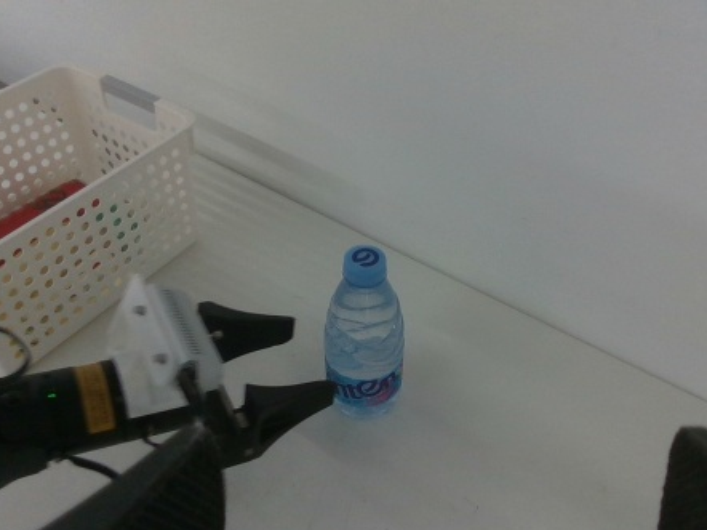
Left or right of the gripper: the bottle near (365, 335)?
left

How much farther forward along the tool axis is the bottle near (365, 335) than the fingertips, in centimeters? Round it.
40 centimeters

